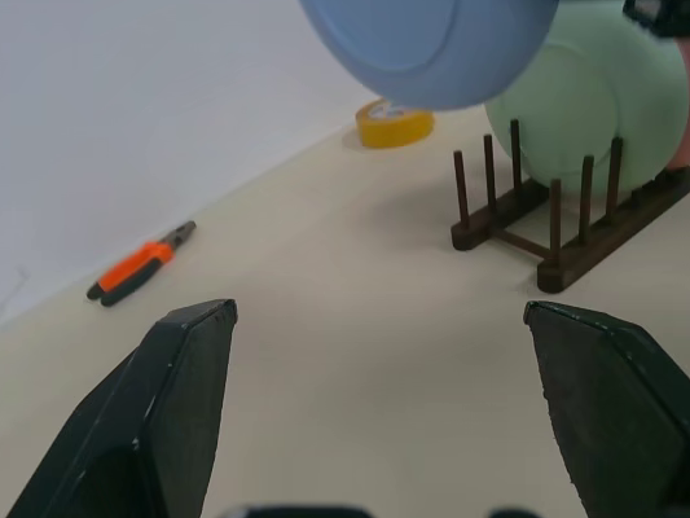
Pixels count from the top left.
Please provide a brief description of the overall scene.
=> Two dark gripper fingers extend over a pale, flat surface beside a plain light wall. Several pastel-coloured round dishes are visible at the upper right, near a dark brown rack with upright pegs. A hand tool and a roll of yellow tape also lie on the surface close to the wall.
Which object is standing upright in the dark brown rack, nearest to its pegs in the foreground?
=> A mint green plate
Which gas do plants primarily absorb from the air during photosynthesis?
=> Carbon dioxide
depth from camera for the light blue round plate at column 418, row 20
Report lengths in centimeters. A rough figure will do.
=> Approximately 24 centimetres
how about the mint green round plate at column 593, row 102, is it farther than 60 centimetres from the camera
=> No
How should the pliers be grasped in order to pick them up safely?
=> By the handles, away from the jaws
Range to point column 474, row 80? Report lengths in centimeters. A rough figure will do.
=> Approximately 24 centimetres
